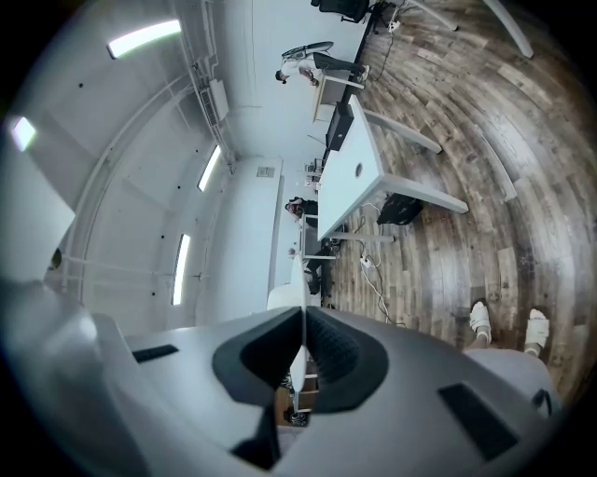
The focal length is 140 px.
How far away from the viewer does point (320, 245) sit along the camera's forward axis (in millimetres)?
3632

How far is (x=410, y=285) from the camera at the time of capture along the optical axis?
0.950 meters

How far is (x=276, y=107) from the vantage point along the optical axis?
2.642m

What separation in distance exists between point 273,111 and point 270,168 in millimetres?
1678

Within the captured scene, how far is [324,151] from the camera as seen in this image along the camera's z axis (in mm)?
3938

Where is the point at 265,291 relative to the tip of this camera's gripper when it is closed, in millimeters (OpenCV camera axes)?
(-887, 1204, 3028)

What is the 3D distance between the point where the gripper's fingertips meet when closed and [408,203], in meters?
1.097

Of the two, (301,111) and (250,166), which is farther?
(250,166)

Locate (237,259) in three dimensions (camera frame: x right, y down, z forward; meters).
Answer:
(-1.615, 0.534, 3.245)

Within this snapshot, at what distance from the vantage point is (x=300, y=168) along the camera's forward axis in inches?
170.45

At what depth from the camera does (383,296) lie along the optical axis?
4.146 ft

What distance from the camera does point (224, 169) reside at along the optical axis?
11.719 feet

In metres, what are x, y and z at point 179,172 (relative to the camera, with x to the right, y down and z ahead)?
(-2.475, -1.297, 2.139)

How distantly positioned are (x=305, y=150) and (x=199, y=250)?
13.163ft

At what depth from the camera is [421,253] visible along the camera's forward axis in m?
0.890

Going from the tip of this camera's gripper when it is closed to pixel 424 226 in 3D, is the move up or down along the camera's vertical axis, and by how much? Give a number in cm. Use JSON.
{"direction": "up", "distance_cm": 13.4}

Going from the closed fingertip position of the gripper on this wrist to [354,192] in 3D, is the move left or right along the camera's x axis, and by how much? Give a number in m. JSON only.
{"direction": "right", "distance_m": 0.213}

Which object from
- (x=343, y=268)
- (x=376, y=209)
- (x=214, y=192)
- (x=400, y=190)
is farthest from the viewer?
(x=214, y=192)

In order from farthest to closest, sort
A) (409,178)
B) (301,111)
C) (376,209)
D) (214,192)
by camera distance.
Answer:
1. (214,192)
2. (301,111)
3. (376,209)
4. (409,178)

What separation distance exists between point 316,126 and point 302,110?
56.4 cm

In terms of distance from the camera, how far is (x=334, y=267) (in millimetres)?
2843

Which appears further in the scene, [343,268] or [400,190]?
[343,268]

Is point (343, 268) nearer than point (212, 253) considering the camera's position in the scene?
Yes

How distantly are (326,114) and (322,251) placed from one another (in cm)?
333.7

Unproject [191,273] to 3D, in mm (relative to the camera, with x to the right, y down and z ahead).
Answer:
(-2468, 792, 2596)

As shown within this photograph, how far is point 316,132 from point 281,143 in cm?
109.7

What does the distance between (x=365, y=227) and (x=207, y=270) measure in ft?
11.388
